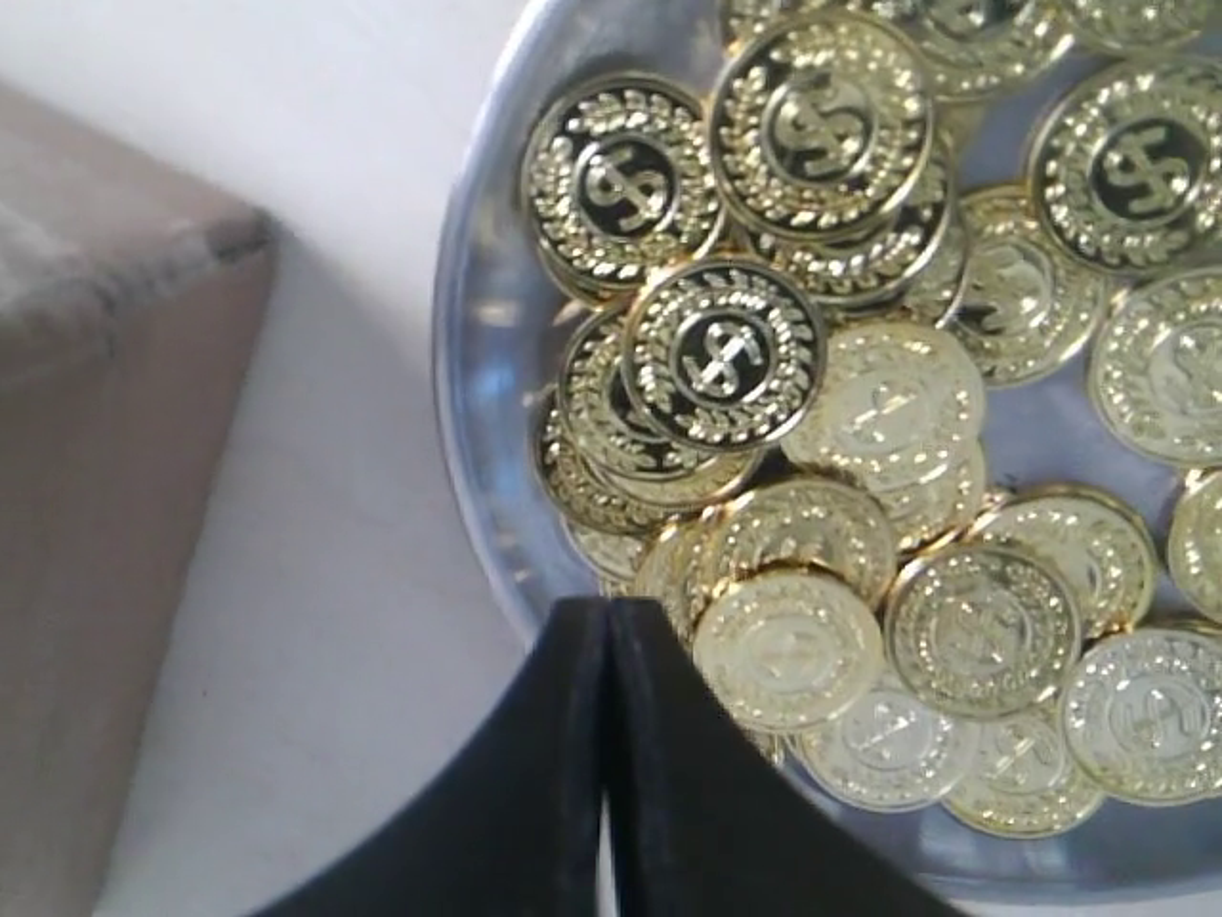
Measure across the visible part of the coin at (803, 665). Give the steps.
Real span ~ 3.1 cm
Edge pixels: (732, 585), (842, 710)
Apparent span = sqrt((842 - 732)**2 + (710 - 585)**2) = 167 px
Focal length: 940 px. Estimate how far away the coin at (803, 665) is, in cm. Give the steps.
Depth = focal length * real span / apparent span = 940 * 3.1 / 167 = 17.4 cm
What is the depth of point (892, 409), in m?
0.16
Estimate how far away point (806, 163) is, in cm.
14.9
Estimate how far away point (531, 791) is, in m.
0.07
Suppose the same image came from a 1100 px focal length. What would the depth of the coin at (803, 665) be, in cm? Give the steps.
Depth = focal length * real span / apparent span = 1100 * 3.1 / 167 = 20.4 cm
